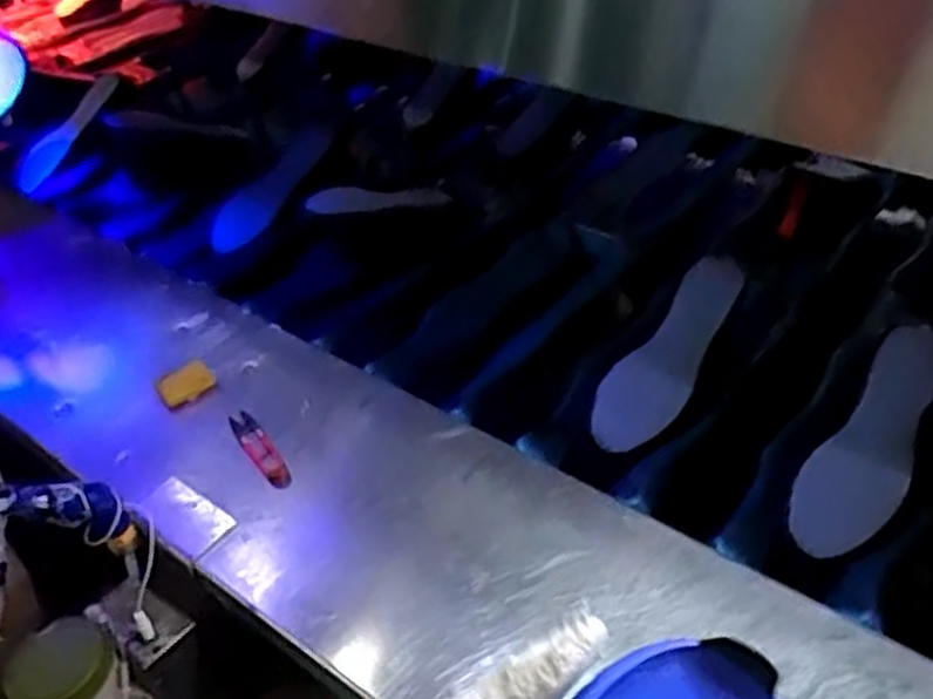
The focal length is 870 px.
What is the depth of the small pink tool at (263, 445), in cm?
75.5
